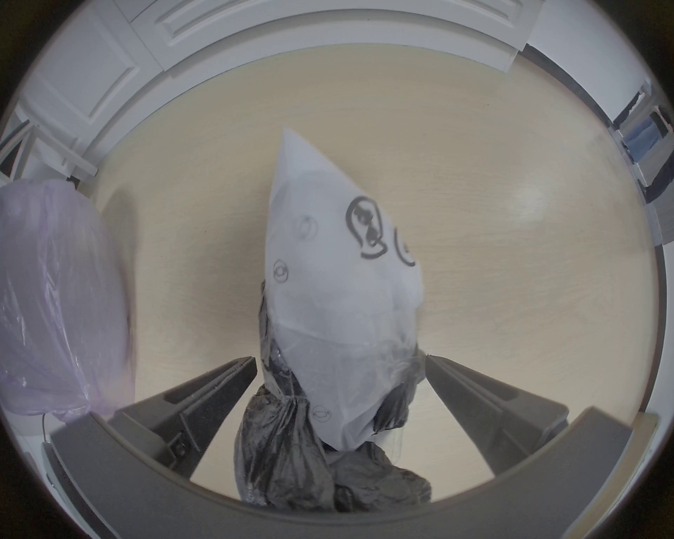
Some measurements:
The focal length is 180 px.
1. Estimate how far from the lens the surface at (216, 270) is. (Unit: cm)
The surface at (216, 270) sits about 14.3 centimetres away.
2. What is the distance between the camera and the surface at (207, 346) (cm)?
The surface at (207, 346) sits about 13.2 centimetres away.
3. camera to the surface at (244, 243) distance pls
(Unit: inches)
Somewhere near 5.7 inches.
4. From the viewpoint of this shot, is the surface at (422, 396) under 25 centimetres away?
Yes
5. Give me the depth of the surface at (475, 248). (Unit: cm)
Its depth is about 13.0 centimetres.
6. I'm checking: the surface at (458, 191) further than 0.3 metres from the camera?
No
